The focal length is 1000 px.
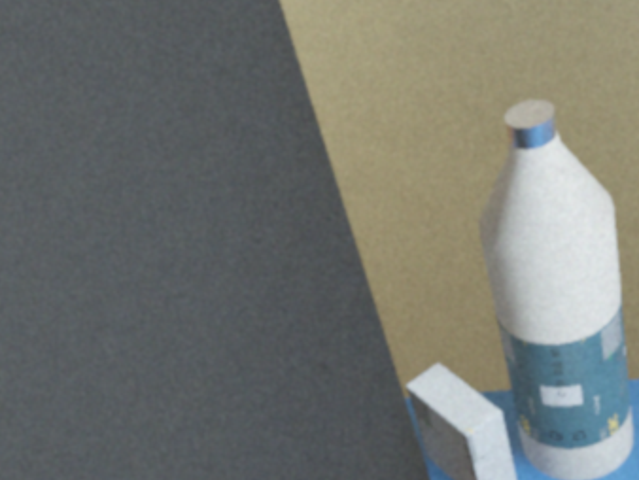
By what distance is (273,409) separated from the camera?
48.9 cm

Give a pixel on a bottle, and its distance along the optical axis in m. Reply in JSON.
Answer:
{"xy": [558, 301], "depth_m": 0.661}

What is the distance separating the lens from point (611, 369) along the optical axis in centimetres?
71.3

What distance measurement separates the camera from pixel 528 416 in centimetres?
75.4

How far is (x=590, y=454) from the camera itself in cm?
75.5

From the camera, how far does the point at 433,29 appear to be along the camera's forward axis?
1059 millimetres
